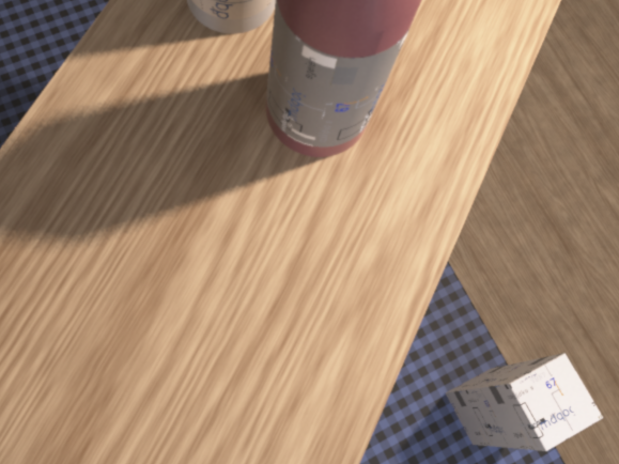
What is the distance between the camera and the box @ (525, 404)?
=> approximately 0.656 meters
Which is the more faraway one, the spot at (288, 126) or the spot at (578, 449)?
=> the spot at (578, 449)
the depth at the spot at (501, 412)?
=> approximately 0.708 meters
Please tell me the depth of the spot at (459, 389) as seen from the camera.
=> approximately 0.819 meters
